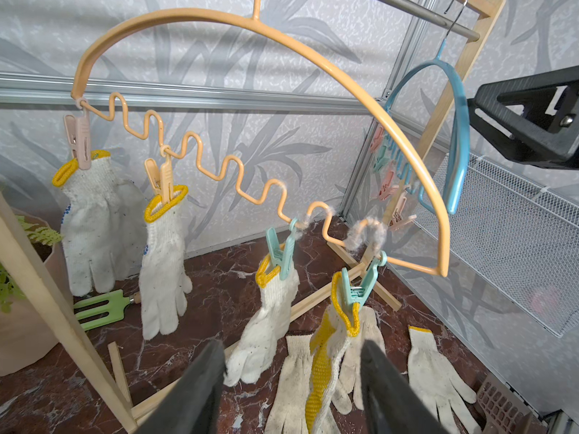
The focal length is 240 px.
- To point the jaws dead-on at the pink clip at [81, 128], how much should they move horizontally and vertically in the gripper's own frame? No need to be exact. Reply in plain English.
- Aligning the claw with the pink clip at [81, 128] in the gripper's frame takes 22 cm left and 5 cm up.
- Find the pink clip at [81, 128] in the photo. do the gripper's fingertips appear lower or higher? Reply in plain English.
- The gripper's fingertips are lower in the photo.
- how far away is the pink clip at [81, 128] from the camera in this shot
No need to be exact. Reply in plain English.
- The pink clip at [81, 128] sits 25 cm from the camera.
